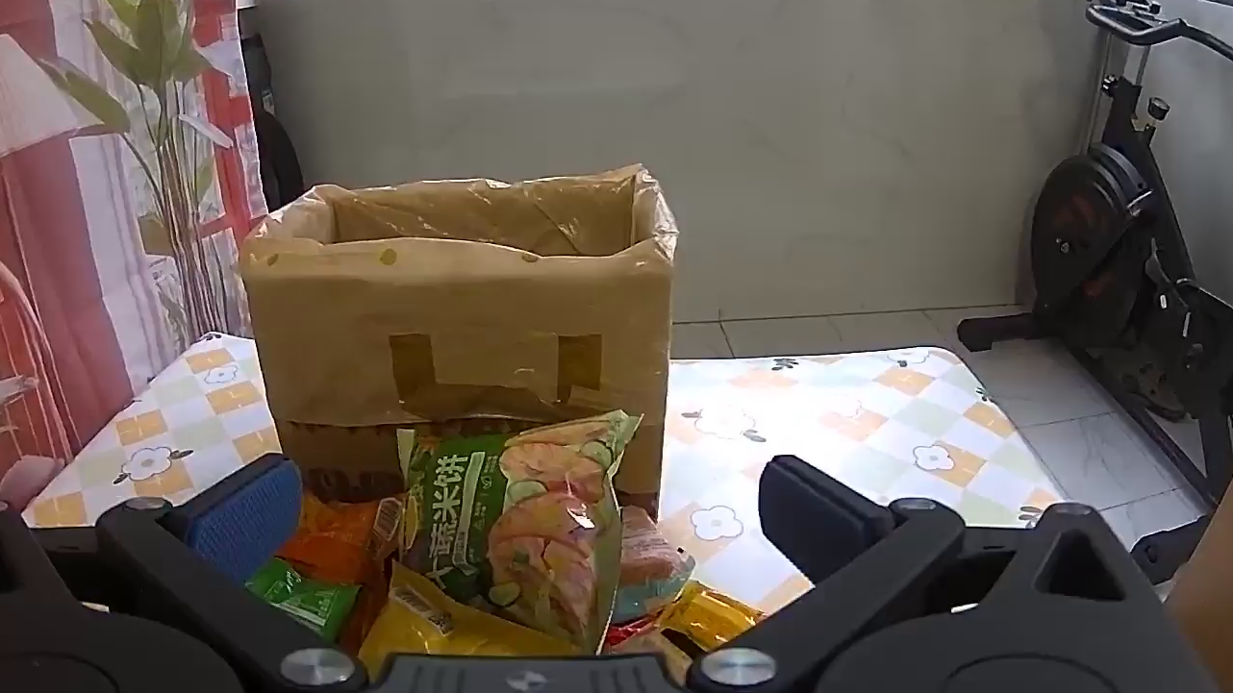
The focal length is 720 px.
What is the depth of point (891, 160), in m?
1.66
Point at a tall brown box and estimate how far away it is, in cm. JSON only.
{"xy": [448, 303], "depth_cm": 45.6}
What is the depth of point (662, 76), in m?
1.61
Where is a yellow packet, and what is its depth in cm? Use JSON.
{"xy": [422, 619], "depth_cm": 36.7}
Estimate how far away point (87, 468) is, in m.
0.61
